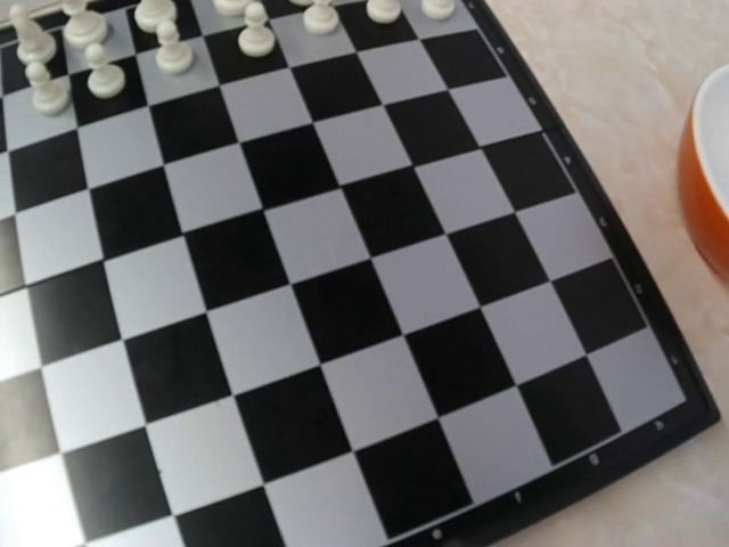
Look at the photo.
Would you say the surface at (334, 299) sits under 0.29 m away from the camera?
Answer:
yep
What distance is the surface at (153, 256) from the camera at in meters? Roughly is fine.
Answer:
0.21
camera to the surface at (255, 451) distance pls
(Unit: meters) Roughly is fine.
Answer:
0.19
